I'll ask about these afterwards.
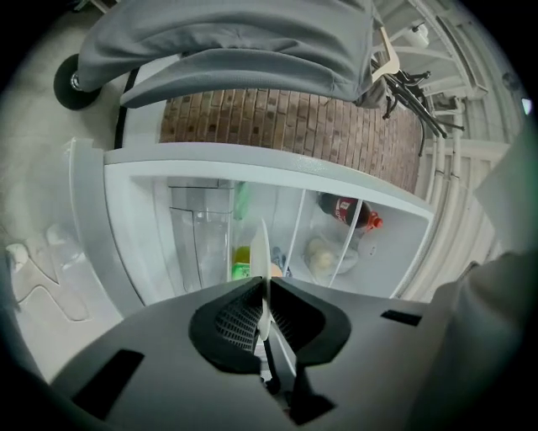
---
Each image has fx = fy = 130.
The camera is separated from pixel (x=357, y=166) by 719mm.
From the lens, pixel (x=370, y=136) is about 667mm away.
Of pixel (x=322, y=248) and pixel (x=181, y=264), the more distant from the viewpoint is pixel (x=322, y=248).
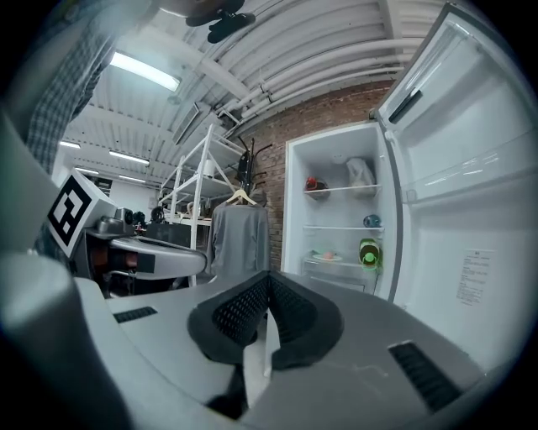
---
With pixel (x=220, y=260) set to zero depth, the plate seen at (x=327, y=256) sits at -257mm.
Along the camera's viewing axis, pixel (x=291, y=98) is 1162mm out.
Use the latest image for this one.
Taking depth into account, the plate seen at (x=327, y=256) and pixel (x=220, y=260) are 721mm apart.
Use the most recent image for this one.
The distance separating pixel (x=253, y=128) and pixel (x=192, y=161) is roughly 1058mm.
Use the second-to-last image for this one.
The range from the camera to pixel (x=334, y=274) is 402mm.
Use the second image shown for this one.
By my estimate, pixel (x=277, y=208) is 1323mm from the camera.
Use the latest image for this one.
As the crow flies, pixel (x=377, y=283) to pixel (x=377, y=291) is 42mm.
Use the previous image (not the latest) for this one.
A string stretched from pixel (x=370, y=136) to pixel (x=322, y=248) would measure 856mm.
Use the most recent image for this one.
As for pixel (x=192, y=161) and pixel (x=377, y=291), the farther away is pixel (x=192, y=161).
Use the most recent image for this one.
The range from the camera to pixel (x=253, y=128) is 1747mm.
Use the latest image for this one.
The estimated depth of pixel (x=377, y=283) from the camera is 396mm.
